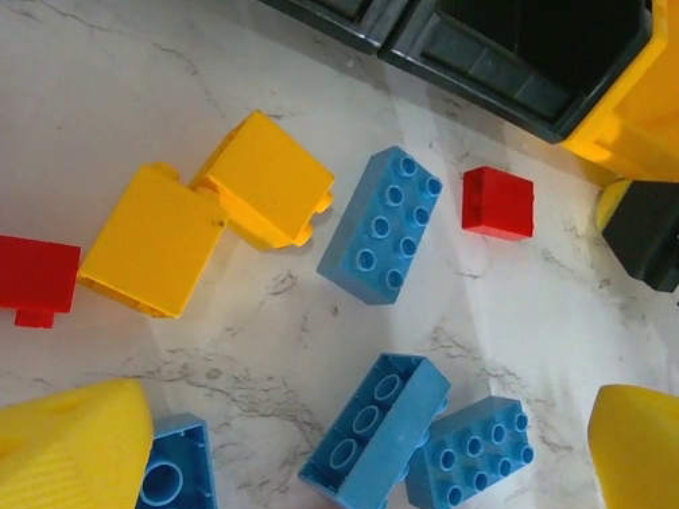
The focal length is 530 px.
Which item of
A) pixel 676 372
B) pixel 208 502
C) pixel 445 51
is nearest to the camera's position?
pixel 208 502

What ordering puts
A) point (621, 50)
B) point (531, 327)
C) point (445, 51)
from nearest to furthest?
point (445, 51)
point (621, 50)
point (531, 327)

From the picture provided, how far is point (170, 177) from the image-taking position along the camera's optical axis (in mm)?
172

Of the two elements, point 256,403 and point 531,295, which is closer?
point 256,403

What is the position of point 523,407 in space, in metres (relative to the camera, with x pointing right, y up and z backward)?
(0.100, -0.083, -0.283)

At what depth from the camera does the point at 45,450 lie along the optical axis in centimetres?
7.0

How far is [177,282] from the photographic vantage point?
166 millimetres

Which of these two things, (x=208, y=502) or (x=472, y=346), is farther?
(x=472, y=346)

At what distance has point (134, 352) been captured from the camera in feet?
0.614

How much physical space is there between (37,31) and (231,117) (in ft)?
0.232

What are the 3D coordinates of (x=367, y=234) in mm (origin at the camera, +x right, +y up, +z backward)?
(12, 8, -218)

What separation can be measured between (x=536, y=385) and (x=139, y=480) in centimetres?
24.5

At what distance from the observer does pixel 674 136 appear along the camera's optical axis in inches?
13.33

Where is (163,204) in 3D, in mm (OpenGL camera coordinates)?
(-55, 16, -167)

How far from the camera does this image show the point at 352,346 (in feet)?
0.762

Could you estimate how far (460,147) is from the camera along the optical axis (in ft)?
0.916

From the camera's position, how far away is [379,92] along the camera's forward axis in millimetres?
255

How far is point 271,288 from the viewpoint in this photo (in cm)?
21.6

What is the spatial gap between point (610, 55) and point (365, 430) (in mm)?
216

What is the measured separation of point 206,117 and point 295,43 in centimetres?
5.7

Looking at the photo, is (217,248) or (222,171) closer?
(222,171)

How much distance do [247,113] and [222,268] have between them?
65 millimetres
